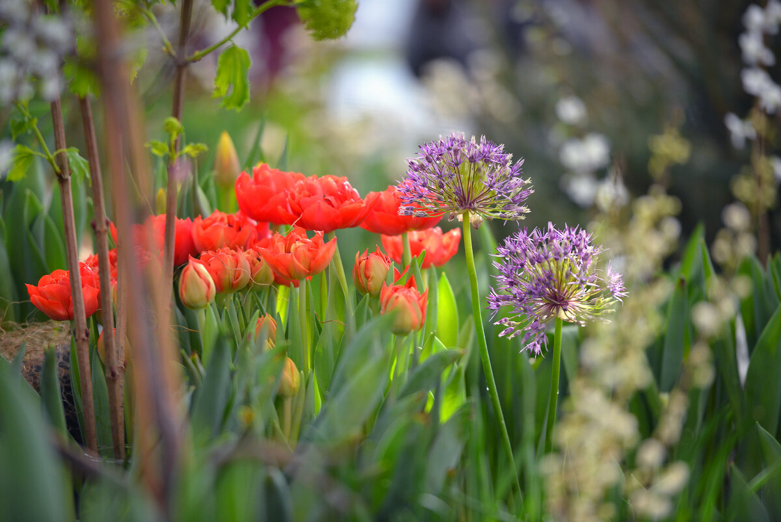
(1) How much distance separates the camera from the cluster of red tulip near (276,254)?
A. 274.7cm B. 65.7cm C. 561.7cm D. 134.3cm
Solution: B
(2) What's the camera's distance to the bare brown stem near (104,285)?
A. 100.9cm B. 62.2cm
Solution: B
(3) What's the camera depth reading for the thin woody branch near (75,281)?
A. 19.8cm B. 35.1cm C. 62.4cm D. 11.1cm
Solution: C
